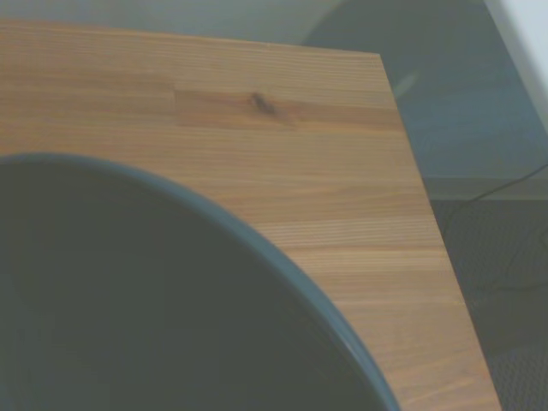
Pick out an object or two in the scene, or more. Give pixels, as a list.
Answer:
- plate [129,300]

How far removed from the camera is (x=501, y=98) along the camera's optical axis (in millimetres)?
985

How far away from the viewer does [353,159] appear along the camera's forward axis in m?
0.39

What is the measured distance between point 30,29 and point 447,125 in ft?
2.83

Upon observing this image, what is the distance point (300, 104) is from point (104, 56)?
14.2 cm

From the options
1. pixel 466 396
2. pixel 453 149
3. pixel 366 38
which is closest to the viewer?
pixel 466 396

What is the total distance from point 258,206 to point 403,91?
0.66 meters

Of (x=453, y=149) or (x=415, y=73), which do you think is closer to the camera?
(x=415, y=73)

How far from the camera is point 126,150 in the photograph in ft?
1.10

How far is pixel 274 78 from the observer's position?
1.313ft

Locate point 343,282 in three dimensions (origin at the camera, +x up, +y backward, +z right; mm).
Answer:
(-48, -333, 45)

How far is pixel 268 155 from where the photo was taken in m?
0.36

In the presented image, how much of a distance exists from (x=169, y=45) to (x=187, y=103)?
5.2 centimetres

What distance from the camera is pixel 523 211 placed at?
4.760ft

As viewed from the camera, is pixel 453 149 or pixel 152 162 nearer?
pixel 152 162

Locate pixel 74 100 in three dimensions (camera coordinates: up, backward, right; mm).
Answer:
(69, -340, -127)

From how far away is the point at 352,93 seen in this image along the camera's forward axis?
16.37 inches

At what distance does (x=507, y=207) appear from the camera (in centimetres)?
144.1
